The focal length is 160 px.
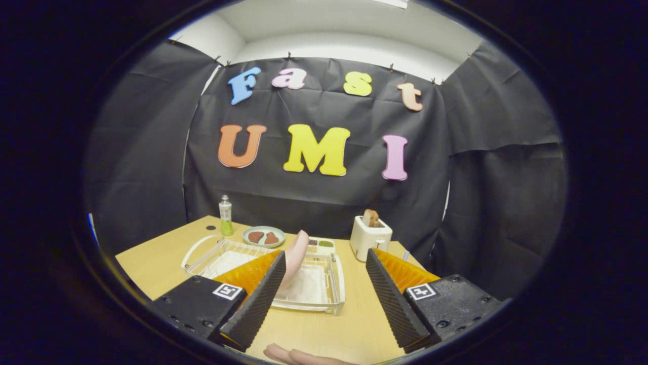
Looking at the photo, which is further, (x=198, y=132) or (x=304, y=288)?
(x=198, y=132)

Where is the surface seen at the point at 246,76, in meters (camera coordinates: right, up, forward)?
(-0.584, 0.901, 0.777)

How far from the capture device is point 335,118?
2.837ft

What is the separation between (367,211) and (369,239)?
16.1 cm

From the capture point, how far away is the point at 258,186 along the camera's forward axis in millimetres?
860

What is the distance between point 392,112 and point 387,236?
839 mm

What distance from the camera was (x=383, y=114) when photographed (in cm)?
87.5

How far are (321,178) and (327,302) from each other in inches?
27.30

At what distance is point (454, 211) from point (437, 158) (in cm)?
40.2

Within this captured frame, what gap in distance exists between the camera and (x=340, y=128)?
87.2 cm

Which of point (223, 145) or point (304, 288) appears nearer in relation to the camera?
point (304, 288)

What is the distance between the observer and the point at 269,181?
0.864m

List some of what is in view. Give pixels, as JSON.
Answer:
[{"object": "dish rack", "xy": [337, 284]}, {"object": "tabletop", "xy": [162, 258]}]

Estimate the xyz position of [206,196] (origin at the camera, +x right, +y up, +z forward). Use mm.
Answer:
(-784, -70, 831)

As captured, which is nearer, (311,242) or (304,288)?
(304,288)

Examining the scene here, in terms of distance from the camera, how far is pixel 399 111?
87.2cm

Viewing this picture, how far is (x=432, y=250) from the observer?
897 millimetres

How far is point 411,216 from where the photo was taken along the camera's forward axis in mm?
907
